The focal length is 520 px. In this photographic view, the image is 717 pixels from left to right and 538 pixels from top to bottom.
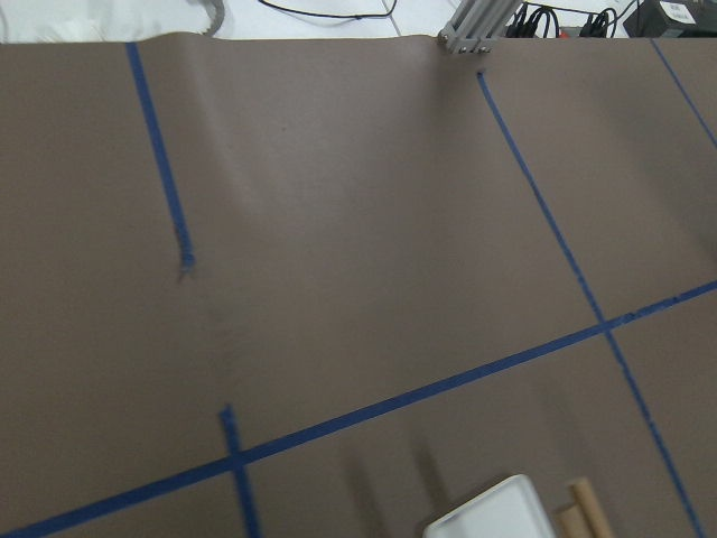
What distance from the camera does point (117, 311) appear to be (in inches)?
15.51

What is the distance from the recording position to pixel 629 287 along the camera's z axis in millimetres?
601

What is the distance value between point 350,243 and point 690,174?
0.549m

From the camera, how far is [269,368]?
0.418 metres

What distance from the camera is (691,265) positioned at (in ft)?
2.153

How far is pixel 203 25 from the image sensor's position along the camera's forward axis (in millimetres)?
674

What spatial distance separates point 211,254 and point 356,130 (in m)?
0.215

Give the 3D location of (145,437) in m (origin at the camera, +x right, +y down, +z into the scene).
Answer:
(-0.151, 0.117, 0.367)

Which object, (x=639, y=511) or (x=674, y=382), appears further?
(x=674, y=382)

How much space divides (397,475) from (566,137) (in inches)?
19.02

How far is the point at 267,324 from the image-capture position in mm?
432

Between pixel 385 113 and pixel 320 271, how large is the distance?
0.214 meters

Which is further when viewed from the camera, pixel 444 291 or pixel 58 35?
pixel 58 35

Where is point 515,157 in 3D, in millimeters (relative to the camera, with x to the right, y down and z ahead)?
(187, -137, 622)

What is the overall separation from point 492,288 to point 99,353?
0.360m

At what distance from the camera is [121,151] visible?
17.63 inches

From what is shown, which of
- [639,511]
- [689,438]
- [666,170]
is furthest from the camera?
[666,170]

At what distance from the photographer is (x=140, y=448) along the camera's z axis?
36.3 cm

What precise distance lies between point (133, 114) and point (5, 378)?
24.5cm

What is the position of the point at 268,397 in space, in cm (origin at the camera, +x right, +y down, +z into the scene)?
(-7.1, 9.8, 40.8)

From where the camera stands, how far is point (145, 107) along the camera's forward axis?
473 millimetres

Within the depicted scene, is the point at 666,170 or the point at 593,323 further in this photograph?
the point at 666,170

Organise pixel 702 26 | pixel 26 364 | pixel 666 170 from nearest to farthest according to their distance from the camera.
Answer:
pixel 26 364
pixel 666 170
pixel 702 26
